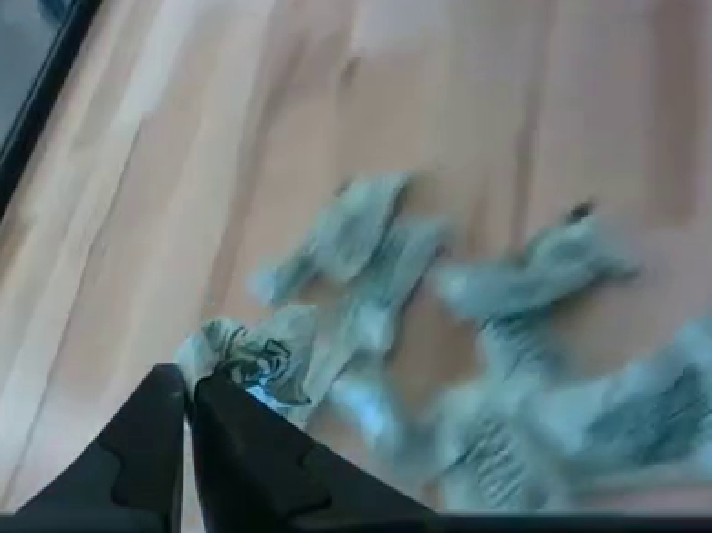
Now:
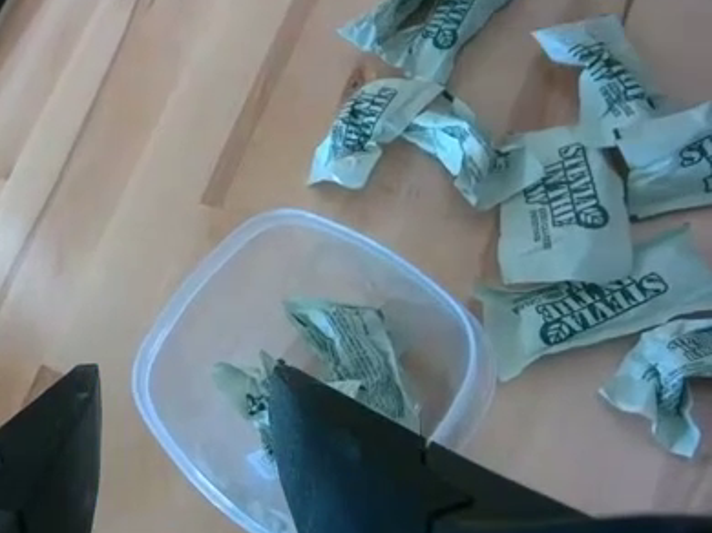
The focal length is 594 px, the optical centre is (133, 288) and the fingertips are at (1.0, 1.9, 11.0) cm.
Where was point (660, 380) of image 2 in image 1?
out of view
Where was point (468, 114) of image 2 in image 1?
[383, 380]
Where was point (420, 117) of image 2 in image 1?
[339, 382]
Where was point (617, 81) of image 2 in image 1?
[515, 343]
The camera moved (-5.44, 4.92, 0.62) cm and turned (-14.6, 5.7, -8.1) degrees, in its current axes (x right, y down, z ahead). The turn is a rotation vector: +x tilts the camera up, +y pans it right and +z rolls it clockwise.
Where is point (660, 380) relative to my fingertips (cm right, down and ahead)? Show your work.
Same point in image 1: out of view, so can't triangulate
Depth ~ 15.5 cm
Right of the camera ~ 14.0 cm
Down from the camera ~ 2.5 cm
From the fingertips = (right, down, depth) - fingertips = (14.0, 2.5, 15.5) - (1.0, 1.9, 11.0) = (13.0, 0.6, 4.5) cm
Between the fingers? no
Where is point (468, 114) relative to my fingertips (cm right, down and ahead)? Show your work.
Same point in image 1: (383, 380)
Lens distortion: small
Corrected for the turn = (383, 380) rotated by (14.6, -5.7, 8.1) degrees = (309, 256)
Shift in x = 309 - 468 = -159 px
Pixels from centre = 309 - 133 = 176 px
Depth = (focal length * move right - pixels from centre * move ahead) / shift = (594 * (-5.44) - 176 * 0.62) / (-159) = (-3231.36 - 109.12) / (-159) = -3340.48 / (-159) = 21.0 cm
Right of the camera ~ 12.0 cm
Down from the camera ~ -6.2 cm
From the fingertips = (right, down, depth) - fingertips = (12.0, -6.2, 21.0) - (1.0, 1.9, 11.0) = (11.0, -8.1, 10.0) cm
Between the fingers? no
